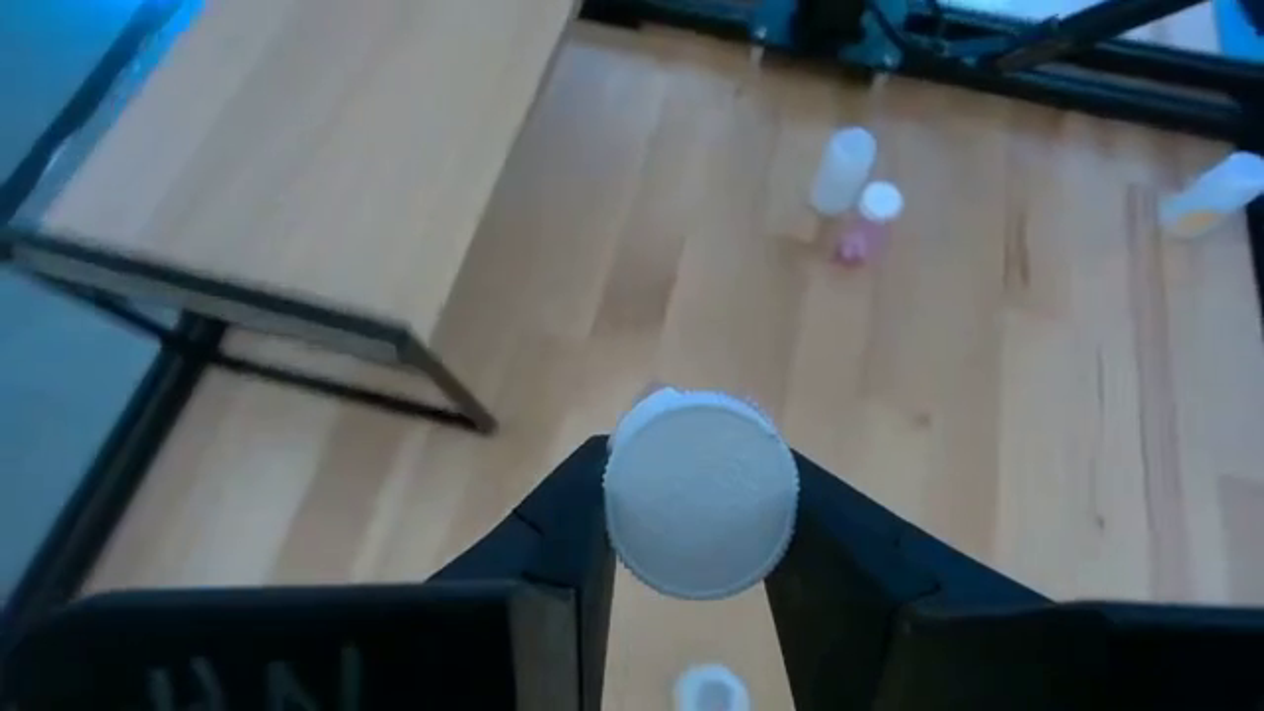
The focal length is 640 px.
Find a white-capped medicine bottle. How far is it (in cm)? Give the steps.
Position in the image: (700, 492)
Opposite edges: (691, 600), (709, 391)
Apparent span = √((709 − 691)² + (600 − 391)²) = 210 px
Physical span ≈ 2.8 cm
Distance from the camera = focal length × physical span / apparent span = 640 × 2.8 / 210 = 8.5 cm
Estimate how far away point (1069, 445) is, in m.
0.42
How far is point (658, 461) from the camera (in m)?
0.09
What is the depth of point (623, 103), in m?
0.52
